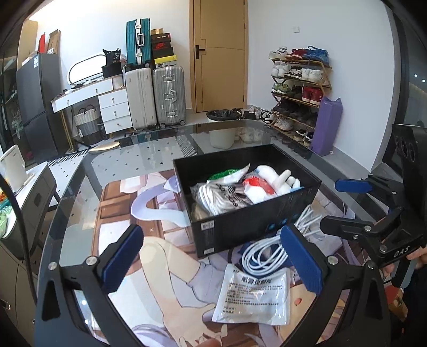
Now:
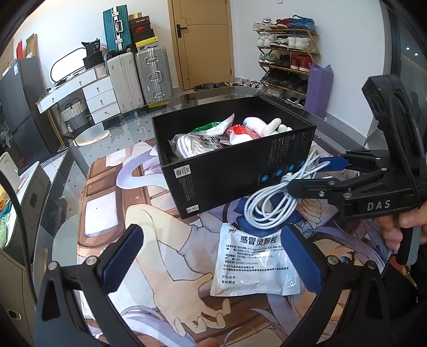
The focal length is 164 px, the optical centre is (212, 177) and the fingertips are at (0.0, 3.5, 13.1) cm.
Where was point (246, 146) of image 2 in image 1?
[259, 205]
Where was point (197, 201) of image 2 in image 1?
[213, 246]
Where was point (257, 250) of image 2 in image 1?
[254, 288]
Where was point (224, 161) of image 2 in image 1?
[242, 217]
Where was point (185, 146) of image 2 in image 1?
[207, 197]
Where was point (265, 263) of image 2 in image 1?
[260, 299]
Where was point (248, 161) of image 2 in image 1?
[260, 215]
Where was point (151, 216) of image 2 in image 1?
[164, 250]
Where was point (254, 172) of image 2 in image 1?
[263, 223]
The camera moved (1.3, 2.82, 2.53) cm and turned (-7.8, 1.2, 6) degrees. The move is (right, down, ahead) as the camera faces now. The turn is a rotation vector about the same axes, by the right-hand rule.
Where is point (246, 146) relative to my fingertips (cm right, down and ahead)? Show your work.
In image 1: (259, 205)
Lens distortion: small
Without the rotation = (259, 205) rotated by (7.8, -1.2, -6) degrees = (256, 178)
Disparity in y = 178 − 146 = 32 px
Pixels from centre = 178 − 177 = 1 px
Depth = (focal length × move down − pixels from centre × move ahead) ÷ disparity = (164 × 2.82 − 1 × 2.53) ÷ 32 = (462.48 − 2.53) ÷ 32 = 459.95 ÷ 32 = 14.4 cm
Right of the camera = (x − centre x) × depth ÷ focal length = (246 − 212) × 14.4 ÷ 164 = 3.0 cm
Down from the camera = (y − centre y) × depth ÷ focal length = (146 − 177) × 14.4 ÷ 164 = -2.7 cm
From the fingertips = (right, down, depth) − fingertips = (3.0, -2.7, 14.4) − (0.0, 3.5, 13.1) = (3.0, -6.2, 1.3) cm
Is that point where the fingertips would close? no
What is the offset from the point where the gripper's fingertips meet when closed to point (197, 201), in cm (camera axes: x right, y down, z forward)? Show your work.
In image 1: (213, 246)
Lens distortion: too large to triangulate
Depth ≈ 16.2 cm
Right of the camera = (x − centre x) × depth ÷ focal length = (197 − 212) × 16.2 ÷ 164 = -1.5 cm
Down from the camera = (y − centre y) × depth ÷ focal length = (201 − 177) × 16.2 ÷ 164 = 2.4 cm
From the fingertips = (right, down, depth) − fingertips = (-1.5, 2.4, 16.2) − (0.0, 3.5, 13.1) = (-1.5, -1.1, 3.1) cm
Is that point where the fingertips would close? no
